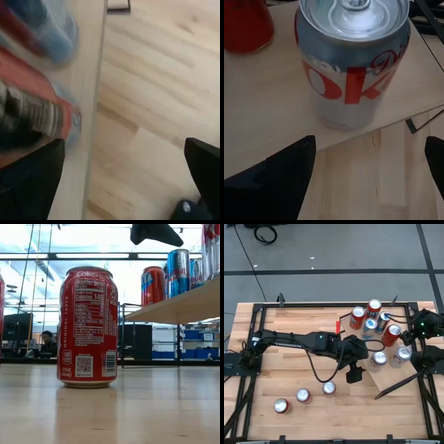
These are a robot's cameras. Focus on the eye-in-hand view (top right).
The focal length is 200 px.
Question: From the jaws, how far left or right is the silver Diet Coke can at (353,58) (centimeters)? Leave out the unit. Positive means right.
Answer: -1.1

